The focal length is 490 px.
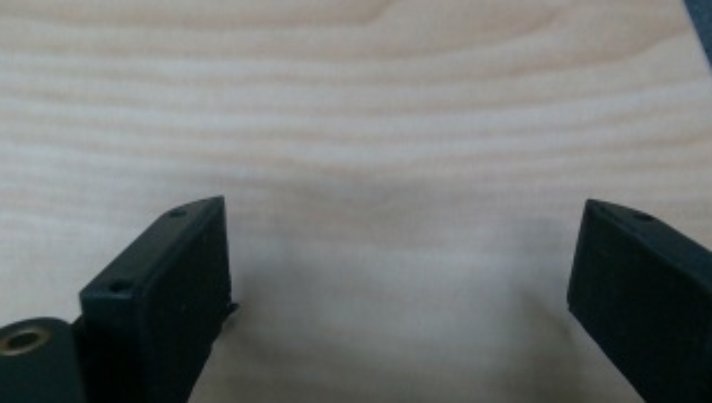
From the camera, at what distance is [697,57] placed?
0.152 meters

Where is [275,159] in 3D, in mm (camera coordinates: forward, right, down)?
(127, -21, -11)

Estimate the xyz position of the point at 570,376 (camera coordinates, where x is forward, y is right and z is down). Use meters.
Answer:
(0.110, 0.048, 0.039)

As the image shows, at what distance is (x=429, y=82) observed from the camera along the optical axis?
141mm

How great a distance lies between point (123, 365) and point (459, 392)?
2.78 inches

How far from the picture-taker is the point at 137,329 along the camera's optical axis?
6.4 cm

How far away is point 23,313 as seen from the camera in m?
0.107

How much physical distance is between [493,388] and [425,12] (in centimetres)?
11.0

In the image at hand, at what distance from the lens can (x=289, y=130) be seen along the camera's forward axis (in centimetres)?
13.1

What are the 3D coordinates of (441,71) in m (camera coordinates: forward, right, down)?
(0.144, 0.025, -0.038)

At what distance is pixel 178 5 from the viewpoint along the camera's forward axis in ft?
0.492

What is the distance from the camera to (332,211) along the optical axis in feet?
0.399

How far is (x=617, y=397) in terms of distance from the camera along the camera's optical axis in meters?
0.108

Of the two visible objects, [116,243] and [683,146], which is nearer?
[116,243]

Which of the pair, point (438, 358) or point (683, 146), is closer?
point (438, 358)

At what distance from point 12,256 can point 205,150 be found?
0.165 ft

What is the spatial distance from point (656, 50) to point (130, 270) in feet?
0.522

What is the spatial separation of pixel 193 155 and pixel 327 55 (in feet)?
0.158

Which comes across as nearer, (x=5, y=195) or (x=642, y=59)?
(x=5, y=195)

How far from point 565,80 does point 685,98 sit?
1.39 inches

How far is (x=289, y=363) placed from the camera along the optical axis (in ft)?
0.351
